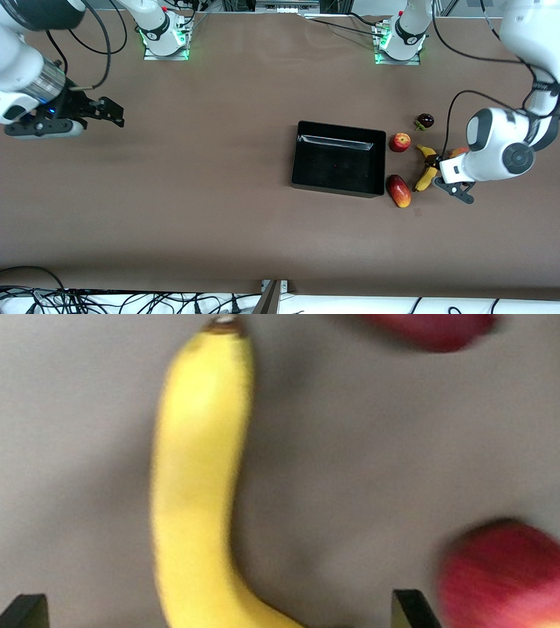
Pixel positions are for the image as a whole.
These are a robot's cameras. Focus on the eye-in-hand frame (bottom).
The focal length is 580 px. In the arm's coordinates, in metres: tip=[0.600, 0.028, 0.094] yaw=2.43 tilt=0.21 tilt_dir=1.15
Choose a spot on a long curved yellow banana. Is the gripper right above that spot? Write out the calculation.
Long curved yellow banana: pixel (204, 515)
Where the gripper would land: (223, 489)
Offset right in the picture: about -0.009 m
Offset up in the picture: about -0.010 m
Picture right, in the arm's axes = (cos(yaw), sin(yaw)) = (cos(2.43), sin(2.43)) = (-0.757, 0.653)
Picture up, in the arm's axes = (-sin(yaw), cos(yaw)) = (-0.653, -0.757)
Move = offset right * picture right + offset up * picture up = -0.009 * (-0.757, 0.653) + (-0.010) * (-0.653, -0.757) = (0.013, 0.002) m
Goal = tip + move = (0.600, 0.028) + (0.013, 0.002) = (0.613, 0.030) m
Length of the move = sqrt(0.013^2 + 0.002^2) = 0.013 m
Lined up (within 0.02 m)? 0.013 < 0.02, so yes
